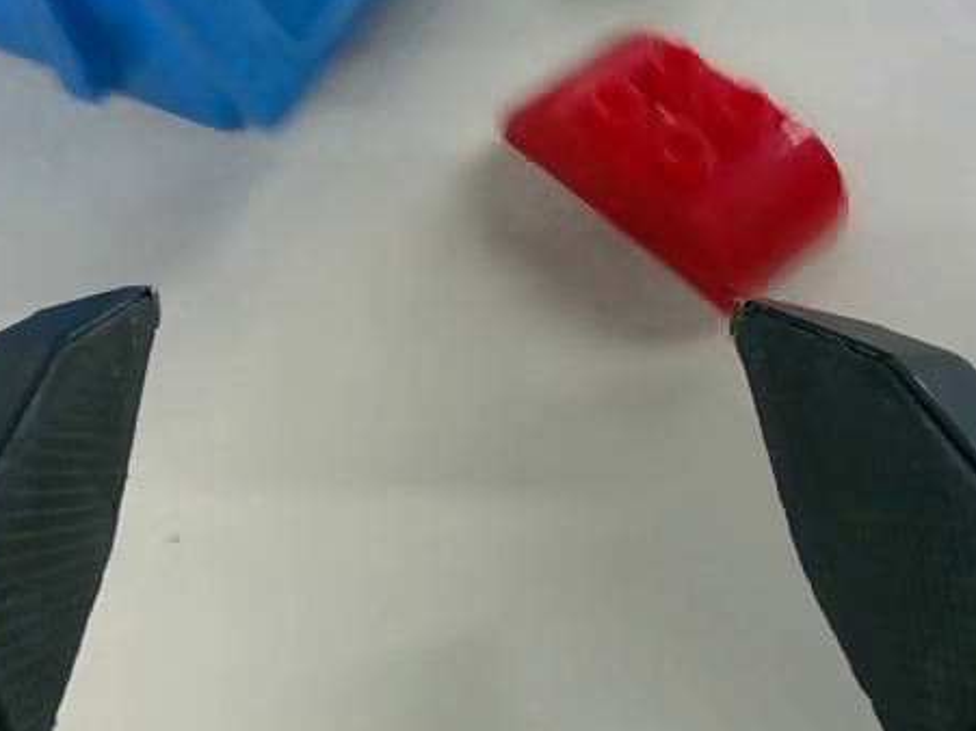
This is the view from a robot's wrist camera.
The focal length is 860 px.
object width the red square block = 4 cm.
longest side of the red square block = 6 cm.
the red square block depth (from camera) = 16 cm.
